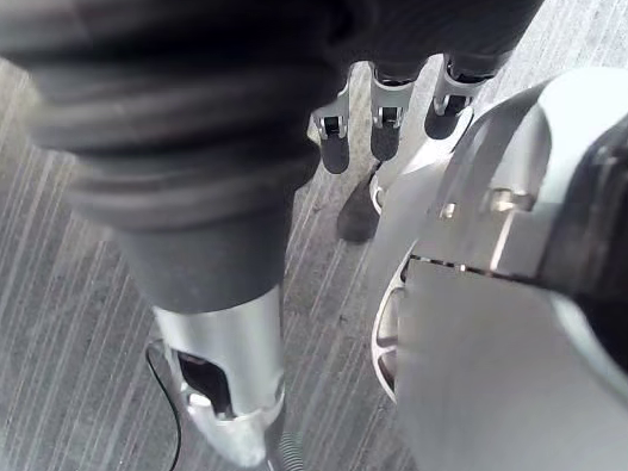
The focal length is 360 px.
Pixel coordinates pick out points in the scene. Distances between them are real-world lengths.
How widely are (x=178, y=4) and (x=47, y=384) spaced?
33.68 inches

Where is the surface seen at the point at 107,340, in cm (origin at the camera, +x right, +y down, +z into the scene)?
(-37.8, 19.3, 65.7)

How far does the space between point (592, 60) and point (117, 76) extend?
72.9cm

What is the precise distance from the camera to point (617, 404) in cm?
6.0

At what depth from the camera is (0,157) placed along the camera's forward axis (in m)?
0.680

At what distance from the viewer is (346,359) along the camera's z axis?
607mm

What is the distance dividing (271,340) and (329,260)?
0.546m

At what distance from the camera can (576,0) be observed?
1.821ft

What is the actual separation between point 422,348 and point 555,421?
0.057 m

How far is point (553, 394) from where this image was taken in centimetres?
7.2

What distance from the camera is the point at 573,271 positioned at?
7.9cm

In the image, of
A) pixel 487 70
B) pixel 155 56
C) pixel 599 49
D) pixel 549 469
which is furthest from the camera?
pixel 599 49

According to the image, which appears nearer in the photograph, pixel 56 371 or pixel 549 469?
pixel 549 469

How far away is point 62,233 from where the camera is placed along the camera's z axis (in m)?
0.667

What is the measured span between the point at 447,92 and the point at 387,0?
5.15 inches

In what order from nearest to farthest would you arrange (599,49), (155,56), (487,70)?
(155,56) → (487,70) → (599,49)

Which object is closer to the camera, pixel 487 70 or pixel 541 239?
pixel 541 239

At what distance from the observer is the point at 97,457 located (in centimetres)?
66.1

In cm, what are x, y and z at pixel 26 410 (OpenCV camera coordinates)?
(-54.8, 33.5, 67.7)

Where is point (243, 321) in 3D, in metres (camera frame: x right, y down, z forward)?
(-0.011, 0.014, 0.058)

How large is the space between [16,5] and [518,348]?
10.5 cm

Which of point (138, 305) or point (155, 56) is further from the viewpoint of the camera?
point (138, 305)

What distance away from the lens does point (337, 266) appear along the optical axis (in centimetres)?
60.5
